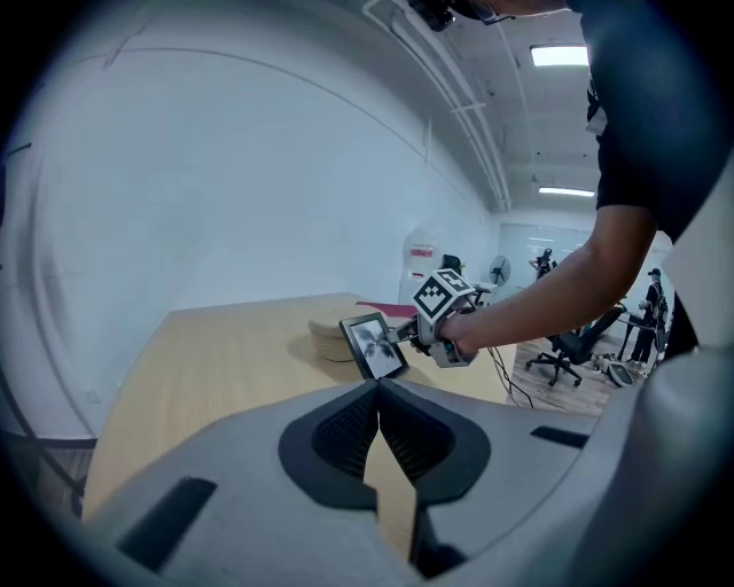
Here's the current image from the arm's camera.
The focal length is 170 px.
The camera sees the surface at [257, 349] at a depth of 39.2 cm.
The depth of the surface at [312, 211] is 90.1 cm.
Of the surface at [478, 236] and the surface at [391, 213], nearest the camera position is the surface at [391, 213].
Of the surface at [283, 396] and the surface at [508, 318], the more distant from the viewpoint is the surface at [283, 396].
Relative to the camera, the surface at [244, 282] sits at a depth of 73.8 cm.
